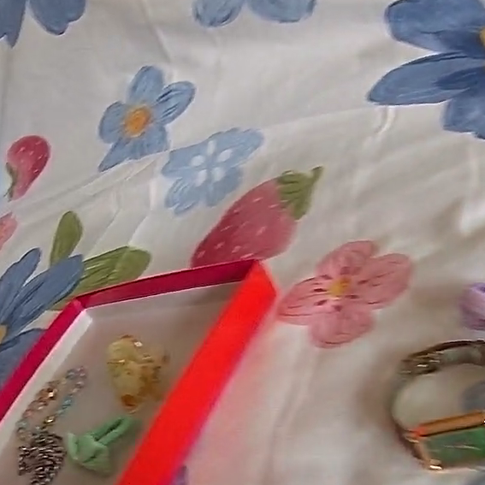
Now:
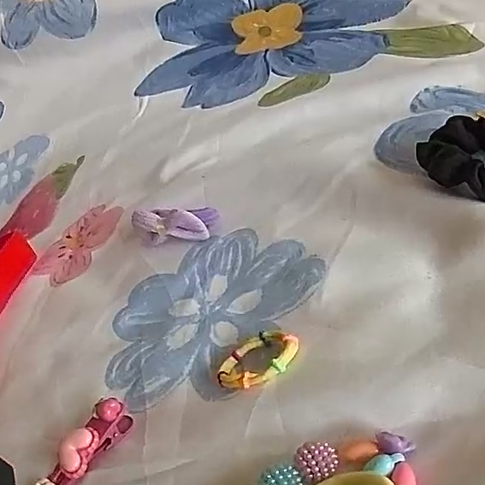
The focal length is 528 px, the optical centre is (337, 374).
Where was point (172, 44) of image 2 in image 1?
[407, 46]
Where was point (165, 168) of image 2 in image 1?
[463, 217]
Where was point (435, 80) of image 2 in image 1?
out of view
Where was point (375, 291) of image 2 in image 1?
out of view
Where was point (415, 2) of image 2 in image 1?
out of view
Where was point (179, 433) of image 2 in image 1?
out of view
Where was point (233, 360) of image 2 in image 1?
out of view
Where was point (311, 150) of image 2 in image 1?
out of view
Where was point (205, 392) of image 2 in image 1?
out of view
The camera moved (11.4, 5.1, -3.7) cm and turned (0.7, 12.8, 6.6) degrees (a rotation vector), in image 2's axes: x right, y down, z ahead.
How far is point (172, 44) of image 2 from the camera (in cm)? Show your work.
Same point in image 1: (407, 46)
Lens distortion: too large to triangulate
Depth by eye ≈ 46.8 cm
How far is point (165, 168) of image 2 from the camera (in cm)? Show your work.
Same point in image 1: (463, 217)
Lens distortion: too large to triangulate
Depth by eye ≈ 33.2 cm
